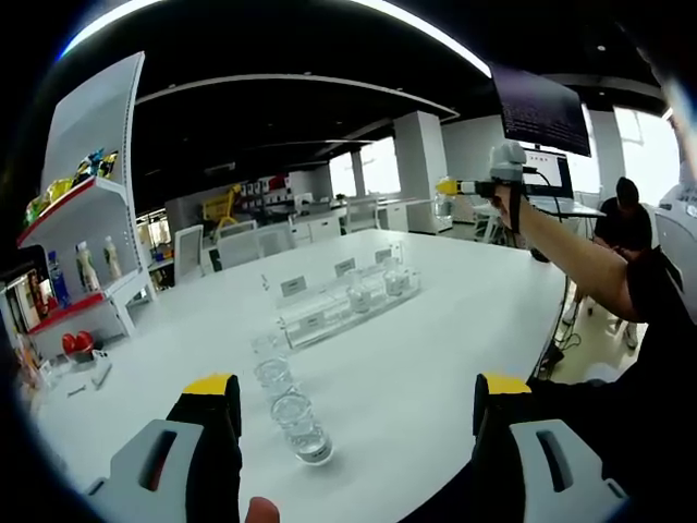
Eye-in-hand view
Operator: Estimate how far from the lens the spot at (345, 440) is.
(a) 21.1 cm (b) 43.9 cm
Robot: (a) 21.1 cm
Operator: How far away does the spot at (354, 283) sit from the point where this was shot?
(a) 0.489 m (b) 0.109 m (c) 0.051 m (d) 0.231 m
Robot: (a) 0.489 m
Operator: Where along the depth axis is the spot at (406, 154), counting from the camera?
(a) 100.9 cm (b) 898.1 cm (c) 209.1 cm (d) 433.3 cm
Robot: (d) 433.3 cm
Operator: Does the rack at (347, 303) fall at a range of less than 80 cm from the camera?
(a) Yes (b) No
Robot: (a) Yes
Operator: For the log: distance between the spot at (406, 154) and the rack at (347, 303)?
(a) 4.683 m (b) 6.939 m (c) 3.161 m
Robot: (a) 4.683 m
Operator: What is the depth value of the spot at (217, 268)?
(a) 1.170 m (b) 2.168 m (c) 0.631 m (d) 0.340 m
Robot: (b) 2.168 m
